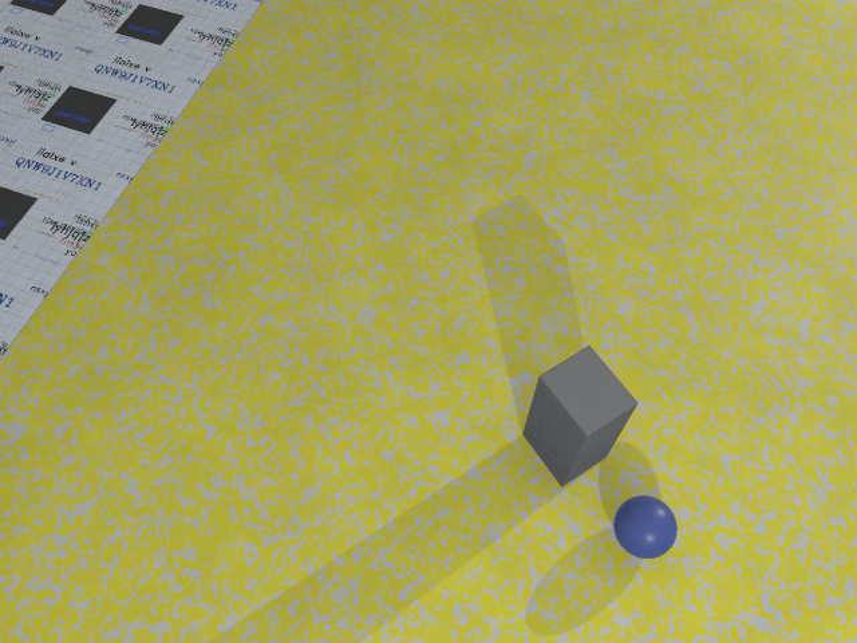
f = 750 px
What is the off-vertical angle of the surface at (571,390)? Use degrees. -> 90
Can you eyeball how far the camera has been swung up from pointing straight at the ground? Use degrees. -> 30
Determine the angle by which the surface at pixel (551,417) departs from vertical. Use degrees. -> 0
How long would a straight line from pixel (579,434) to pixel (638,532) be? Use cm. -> 8.1
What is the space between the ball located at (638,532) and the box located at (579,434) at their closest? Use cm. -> 3.3
